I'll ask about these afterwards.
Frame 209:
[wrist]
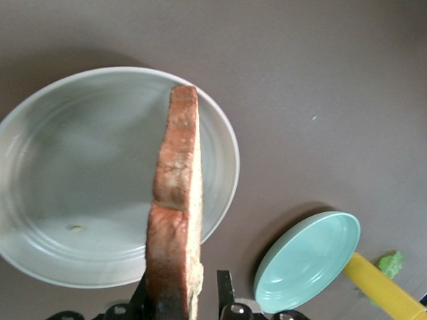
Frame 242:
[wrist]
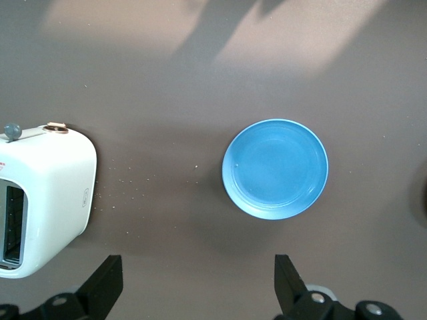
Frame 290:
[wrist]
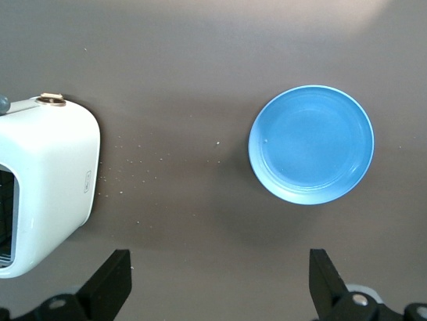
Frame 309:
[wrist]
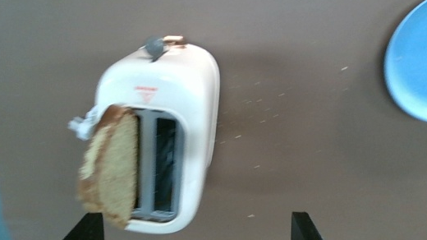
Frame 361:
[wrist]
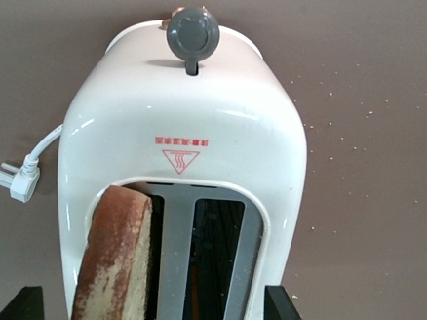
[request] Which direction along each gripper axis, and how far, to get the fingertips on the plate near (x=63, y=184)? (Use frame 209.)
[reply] 10.1 cm left, 5.3 cm up, 6.3 cm forward
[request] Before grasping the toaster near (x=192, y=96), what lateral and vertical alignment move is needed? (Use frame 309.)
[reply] 1.8 cm left, 4.9 cm up
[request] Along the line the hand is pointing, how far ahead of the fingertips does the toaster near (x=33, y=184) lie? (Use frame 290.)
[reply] 20.2 cm
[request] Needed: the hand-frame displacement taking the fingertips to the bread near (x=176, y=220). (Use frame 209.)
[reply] 0.1 cm left, 5.0 cm up, 4.8 cm back
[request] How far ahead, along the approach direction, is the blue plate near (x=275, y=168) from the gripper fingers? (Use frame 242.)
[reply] 34.5 cm
